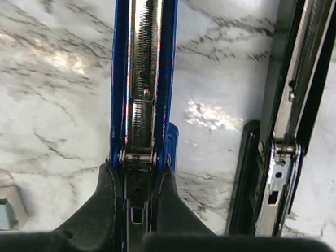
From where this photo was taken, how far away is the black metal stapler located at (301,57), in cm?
About 15.1 centimeters.
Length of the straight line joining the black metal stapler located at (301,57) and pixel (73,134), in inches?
About 5.3 inches.
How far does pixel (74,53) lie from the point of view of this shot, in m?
About 0.176 meters.
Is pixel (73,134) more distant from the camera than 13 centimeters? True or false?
True.
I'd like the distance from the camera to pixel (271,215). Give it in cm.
About 19.2 centimeters.
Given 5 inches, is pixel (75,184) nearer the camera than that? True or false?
False.
